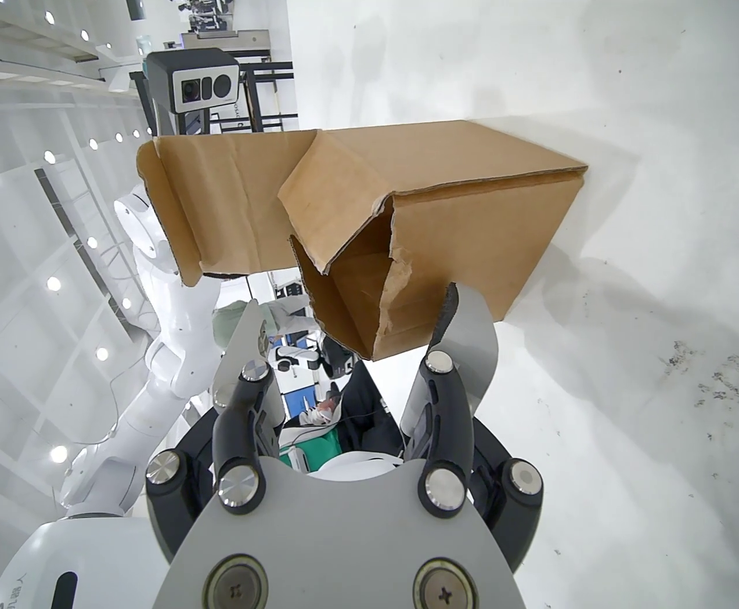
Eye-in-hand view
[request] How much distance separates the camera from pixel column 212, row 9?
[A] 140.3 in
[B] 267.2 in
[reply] [A]
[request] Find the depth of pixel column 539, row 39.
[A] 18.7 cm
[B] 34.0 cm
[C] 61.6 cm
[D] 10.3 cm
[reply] [D]
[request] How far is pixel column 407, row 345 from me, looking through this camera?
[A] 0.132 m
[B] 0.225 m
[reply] [A]
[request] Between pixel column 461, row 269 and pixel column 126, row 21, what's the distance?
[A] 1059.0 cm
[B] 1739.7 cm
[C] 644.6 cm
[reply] [C]
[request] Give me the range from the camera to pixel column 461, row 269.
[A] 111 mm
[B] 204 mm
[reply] [A]
